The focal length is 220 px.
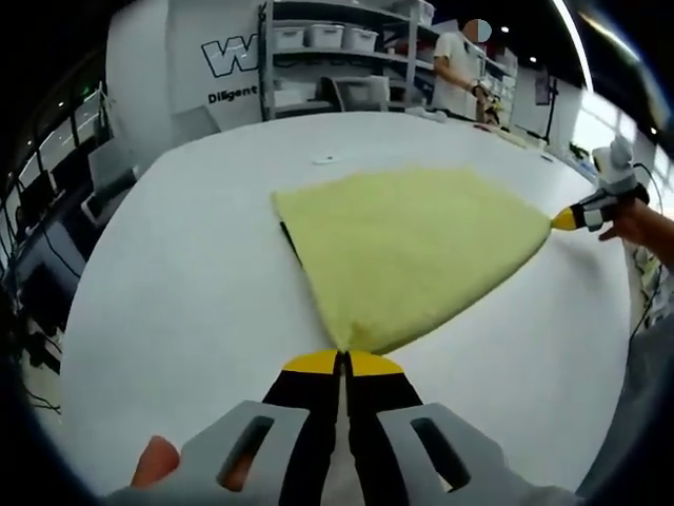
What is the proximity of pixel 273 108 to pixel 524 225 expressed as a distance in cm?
188.4

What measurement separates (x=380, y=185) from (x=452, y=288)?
17.3 centimetres

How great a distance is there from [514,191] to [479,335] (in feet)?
1.169

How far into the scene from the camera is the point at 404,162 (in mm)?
375

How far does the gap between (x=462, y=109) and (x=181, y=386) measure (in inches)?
67.86

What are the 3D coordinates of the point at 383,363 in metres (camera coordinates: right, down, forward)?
(0.019, 0.050, 0.092)

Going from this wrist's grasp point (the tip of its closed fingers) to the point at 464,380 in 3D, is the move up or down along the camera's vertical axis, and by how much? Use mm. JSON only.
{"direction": "down", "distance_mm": 33}

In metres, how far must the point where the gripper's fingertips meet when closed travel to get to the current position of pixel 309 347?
0.025

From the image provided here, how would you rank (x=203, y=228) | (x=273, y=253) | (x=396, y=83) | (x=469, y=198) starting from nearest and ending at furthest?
(x=273, y=253) → (x=203, y=228) → (x=469, y=198) → (x=396, y=83)

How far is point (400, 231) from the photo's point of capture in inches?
8.04

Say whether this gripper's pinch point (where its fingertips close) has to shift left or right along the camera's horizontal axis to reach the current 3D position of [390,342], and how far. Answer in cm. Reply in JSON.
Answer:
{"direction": "right", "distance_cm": 3.2}

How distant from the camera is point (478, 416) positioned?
0.303 feet

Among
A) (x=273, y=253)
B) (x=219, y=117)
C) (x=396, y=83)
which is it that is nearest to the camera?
(x=273, y=253)

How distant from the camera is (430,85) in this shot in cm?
246.5

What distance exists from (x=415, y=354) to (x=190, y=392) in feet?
0.507

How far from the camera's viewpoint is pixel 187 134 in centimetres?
115.8

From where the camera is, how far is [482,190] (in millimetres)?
298

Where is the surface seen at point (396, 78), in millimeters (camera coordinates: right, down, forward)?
(722, -2321, 2246)

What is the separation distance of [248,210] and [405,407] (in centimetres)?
25.9

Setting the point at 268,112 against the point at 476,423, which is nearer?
the point at 476,423

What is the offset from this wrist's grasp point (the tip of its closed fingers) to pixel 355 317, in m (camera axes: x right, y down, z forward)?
(0.011, -0.009, 0.015)

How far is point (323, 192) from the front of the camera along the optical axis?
269 millimetres

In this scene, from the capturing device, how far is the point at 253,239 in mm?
213

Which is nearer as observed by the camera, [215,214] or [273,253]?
[273,253]

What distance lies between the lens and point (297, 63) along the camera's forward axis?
1.730 meters

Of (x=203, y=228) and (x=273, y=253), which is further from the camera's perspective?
(x=203, y=228)

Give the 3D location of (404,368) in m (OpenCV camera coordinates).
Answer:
(0.039, 0.072, 0.123)
